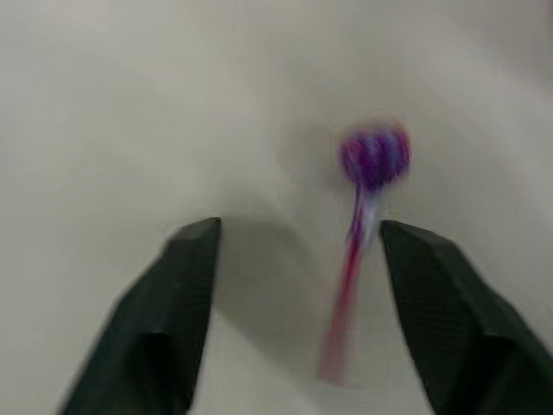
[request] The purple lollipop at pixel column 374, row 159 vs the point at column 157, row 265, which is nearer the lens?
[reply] the point at column 157, row 265
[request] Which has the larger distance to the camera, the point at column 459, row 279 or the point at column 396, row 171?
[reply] the point at column 396, row 171
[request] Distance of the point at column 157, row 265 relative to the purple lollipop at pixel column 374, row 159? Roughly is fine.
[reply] roughly 0.07 meters
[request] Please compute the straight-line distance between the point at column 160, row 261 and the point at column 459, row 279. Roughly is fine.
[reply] roughly 0.06 meters
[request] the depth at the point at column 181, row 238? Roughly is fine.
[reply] roughly 0.08 meters
